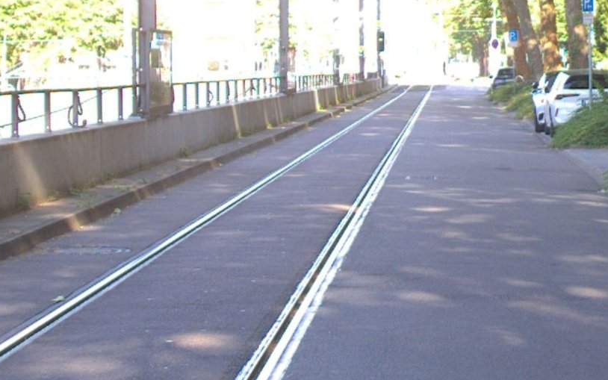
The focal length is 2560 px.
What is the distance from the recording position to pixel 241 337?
15898mm

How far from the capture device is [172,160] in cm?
3406

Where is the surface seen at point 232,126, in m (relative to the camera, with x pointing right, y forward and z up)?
(-1.19, 42.62, 1.05)

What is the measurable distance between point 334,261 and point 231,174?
15057 millimetres

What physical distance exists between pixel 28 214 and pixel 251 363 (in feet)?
28.6

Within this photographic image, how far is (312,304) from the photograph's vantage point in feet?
59.5

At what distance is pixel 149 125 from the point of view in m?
32.6

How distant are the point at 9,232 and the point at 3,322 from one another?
4613mm

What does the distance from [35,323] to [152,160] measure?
48.1ft

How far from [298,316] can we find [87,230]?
303 inches

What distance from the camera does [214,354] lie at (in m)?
15.0

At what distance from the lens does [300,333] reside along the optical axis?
16236 millimetres

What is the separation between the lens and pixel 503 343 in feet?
50.8

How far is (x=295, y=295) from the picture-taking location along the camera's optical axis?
18.9 metres

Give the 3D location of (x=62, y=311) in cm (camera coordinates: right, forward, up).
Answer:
(-169, 1807, -84)

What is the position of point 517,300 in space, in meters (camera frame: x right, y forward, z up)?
(1.55, 18.54, -0.79)

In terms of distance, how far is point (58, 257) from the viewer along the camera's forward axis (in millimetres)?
21373
